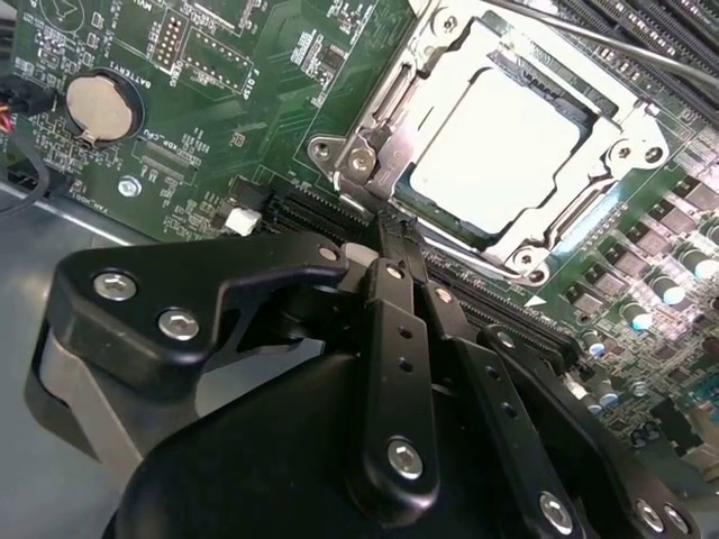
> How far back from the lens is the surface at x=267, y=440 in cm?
6 centimetres
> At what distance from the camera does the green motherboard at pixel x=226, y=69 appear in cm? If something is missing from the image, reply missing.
14 centimetres
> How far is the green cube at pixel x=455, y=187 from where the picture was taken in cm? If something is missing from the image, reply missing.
missing
